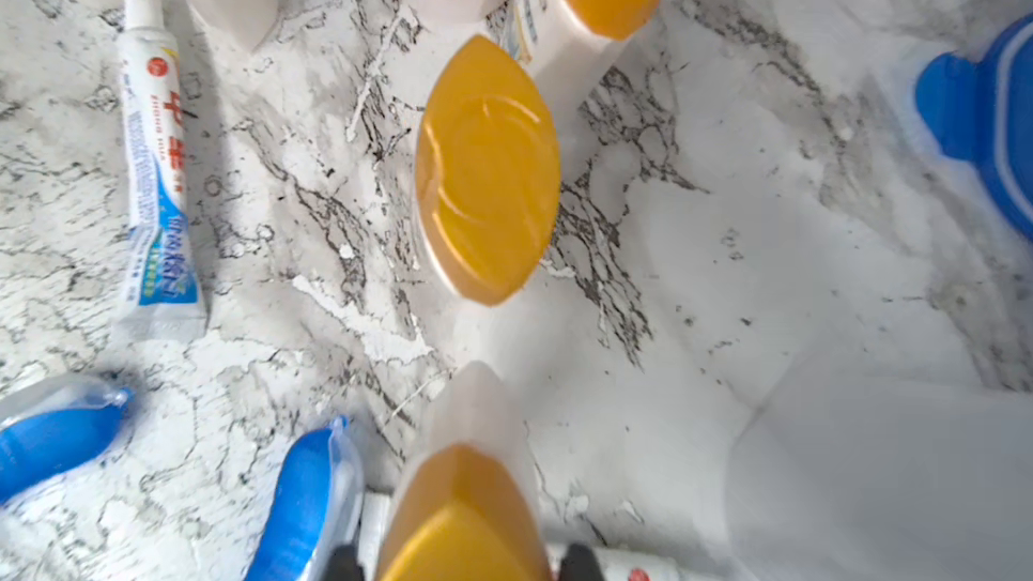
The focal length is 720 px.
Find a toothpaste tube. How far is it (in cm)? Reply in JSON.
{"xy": [163, 296], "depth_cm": 21.3}
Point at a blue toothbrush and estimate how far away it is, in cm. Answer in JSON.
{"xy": [56, 422], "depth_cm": 20.4}
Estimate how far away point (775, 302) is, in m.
0.24
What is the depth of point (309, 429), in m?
0.22
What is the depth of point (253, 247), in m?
0.23
